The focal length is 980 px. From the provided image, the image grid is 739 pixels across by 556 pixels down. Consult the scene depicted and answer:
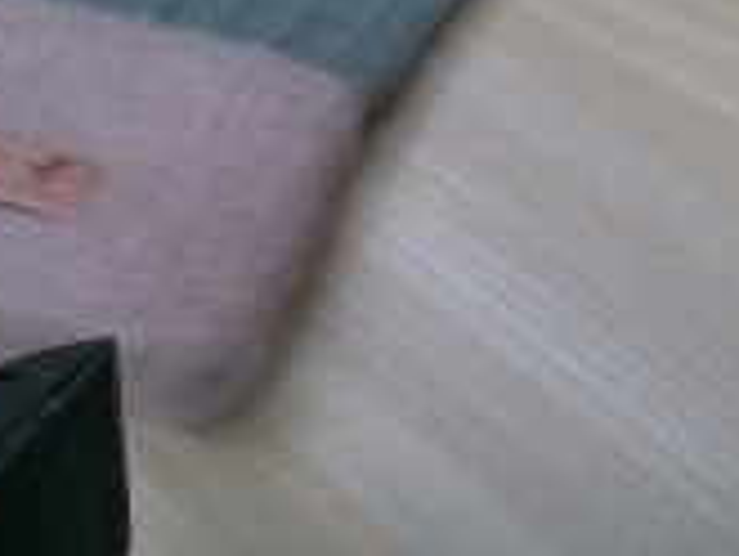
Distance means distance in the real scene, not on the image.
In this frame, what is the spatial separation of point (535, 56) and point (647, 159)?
2.7 cm

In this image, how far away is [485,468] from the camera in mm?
124

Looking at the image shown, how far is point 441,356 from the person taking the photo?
13.3cm

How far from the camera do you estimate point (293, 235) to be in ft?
0.448

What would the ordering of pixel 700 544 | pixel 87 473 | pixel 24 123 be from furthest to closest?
pixel 24 123 → pixel 700 544 → pixel 87 473

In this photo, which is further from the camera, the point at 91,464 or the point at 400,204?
the point at 400,204

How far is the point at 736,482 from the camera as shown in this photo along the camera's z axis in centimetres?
11.8

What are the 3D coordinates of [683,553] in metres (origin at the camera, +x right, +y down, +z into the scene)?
(0.038, 0.034, 0.115)

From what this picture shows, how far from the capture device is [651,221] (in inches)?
5.48

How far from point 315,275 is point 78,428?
6.7 centimetres

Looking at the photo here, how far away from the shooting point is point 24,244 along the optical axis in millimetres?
132

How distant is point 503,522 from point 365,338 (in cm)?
3.2

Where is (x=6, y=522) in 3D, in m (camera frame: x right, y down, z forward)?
(-0.025, 0.017, 0.068)

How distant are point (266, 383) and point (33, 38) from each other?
67 millimetres

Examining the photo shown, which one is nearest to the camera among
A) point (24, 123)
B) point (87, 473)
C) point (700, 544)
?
point (87, 473)

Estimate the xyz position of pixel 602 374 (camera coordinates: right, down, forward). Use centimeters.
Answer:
(3.1, 1.3, 12.8)

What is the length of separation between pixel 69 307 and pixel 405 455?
47 millimetres

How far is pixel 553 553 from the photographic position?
11.7 cm

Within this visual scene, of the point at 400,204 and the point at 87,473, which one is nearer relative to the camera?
the point at 87,473

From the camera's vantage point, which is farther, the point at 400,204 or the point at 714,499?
the point at 400,204

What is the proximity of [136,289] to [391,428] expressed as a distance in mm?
37

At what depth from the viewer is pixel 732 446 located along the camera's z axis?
0.121 m

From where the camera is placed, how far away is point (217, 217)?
13.5 centimetres
